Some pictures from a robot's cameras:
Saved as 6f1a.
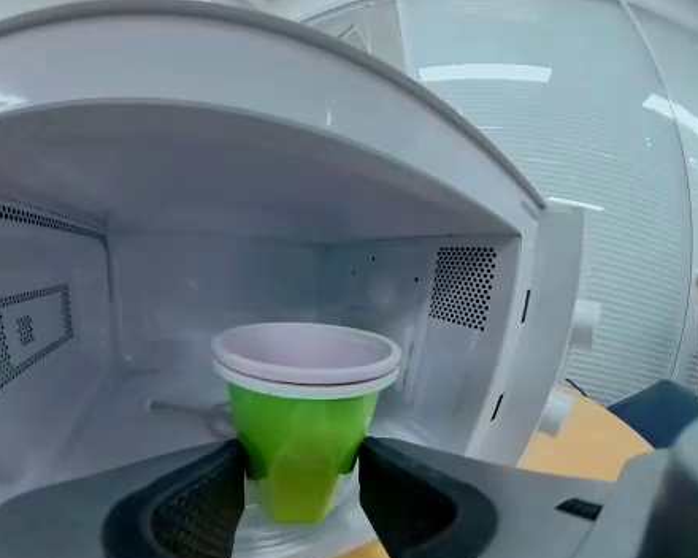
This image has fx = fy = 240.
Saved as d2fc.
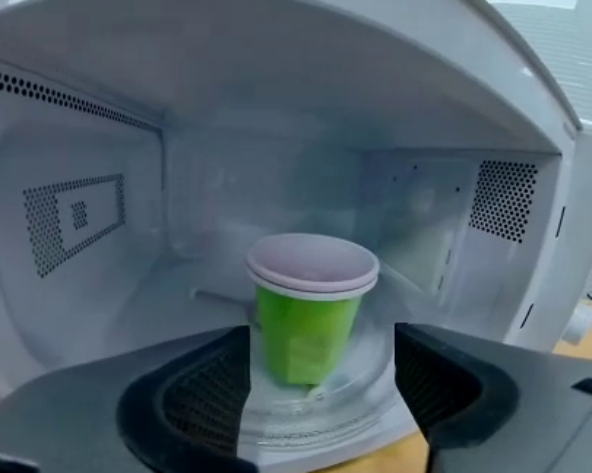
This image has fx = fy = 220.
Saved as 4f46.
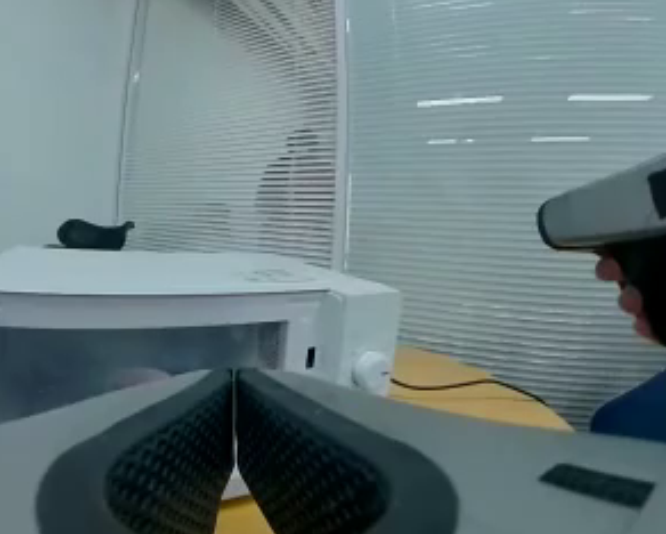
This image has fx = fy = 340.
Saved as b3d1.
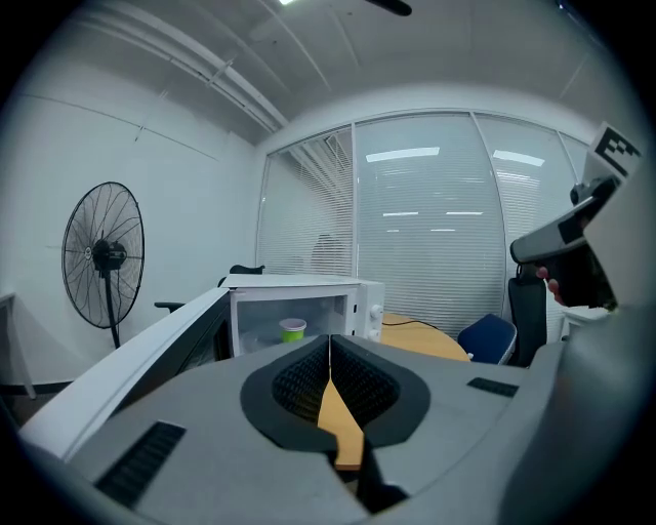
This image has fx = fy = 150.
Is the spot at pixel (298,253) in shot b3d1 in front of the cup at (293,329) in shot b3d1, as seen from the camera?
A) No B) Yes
A
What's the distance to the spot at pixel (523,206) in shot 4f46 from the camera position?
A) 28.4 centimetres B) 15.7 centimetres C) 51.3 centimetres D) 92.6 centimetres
D
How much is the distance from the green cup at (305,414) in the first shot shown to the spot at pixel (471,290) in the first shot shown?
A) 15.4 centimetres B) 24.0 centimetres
A
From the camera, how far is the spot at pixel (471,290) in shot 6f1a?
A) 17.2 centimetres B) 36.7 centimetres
A
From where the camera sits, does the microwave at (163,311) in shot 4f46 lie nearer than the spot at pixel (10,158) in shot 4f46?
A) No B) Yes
B
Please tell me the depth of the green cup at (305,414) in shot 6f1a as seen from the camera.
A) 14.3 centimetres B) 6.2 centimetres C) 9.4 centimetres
B
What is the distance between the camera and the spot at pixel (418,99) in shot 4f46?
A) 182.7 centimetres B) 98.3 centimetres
B
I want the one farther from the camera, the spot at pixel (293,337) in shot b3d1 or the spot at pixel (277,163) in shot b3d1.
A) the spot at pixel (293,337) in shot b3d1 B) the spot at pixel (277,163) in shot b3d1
B
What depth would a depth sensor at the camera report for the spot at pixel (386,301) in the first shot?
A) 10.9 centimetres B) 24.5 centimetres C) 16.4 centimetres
B
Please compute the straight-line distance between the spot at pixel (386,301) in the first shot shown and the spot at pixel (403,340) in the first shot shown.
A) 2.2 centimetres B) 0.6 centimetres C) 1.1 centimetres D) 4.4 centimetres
D
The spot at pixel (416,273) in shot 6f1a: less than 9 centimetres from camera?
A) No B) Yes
A
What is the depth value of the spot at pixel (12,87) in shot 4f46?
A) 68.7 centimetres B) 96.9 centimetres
B
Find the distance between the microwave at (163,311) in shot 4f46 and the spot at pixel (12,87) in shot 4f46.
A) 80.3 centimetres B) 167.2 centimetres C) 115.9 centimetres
B
